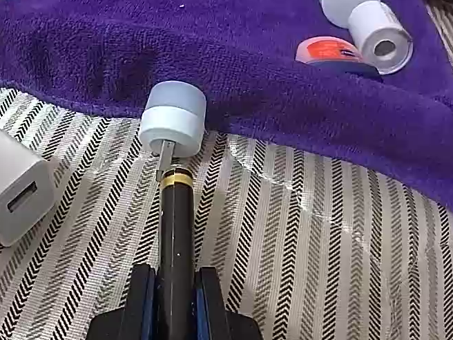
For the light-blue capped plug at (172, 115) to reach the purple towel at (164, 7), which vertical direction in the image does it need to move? up
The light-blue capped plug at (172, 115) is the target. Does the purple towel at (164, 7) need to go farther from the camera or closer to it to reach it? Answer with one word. closer
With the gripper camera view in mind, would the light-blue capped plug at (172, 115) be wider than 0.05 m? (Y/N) N
